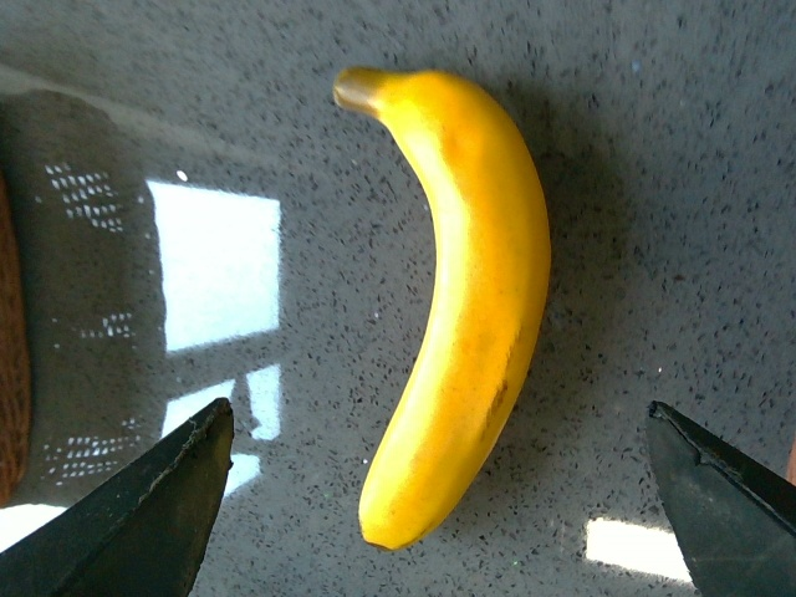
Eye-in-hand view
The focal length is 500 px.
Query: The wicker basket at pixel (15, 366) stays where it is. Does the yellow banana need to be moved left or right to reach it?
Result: Left.
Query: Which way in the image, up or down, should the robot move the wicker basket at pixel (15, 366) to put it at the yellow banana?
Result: Up.
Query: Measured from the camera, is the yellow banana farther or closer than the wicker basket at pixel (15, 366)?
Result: Closer.
